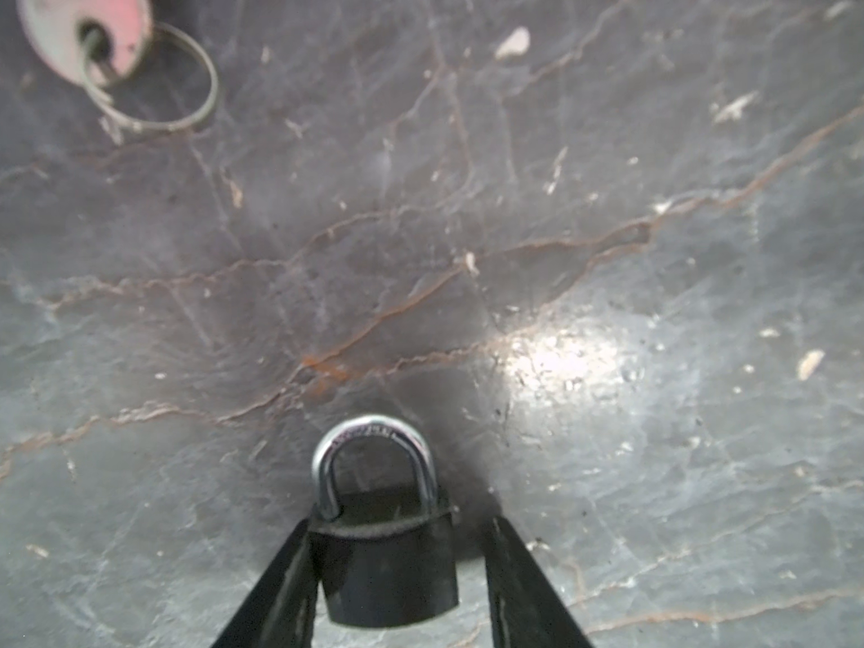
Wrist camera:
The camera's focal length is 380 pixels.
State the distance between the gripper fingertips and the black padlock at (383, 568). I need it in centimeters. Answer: About 1.5 cm
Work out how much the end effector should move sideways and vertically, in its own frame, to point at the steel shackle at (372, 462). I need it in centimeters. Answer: Left by 0.6 cm; up by 2.1 cm
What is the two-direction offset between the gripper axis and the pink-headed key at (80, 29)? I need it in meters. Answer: Left by 0.047 m; up by 0.100 m
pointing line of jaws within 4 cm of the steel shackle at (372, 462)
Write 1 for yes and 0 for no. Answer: 1
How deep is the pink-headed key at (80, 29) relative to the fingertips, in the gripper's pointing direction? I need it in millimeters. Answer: About 9 mm
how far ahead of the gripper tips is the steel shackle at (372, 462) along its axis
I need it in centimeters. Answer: About 0.5 cm
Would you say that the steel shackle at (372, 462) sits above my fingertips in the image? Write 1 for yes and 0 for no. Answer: 1
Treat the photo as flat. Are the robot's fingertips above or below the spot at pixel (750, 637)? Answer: Above
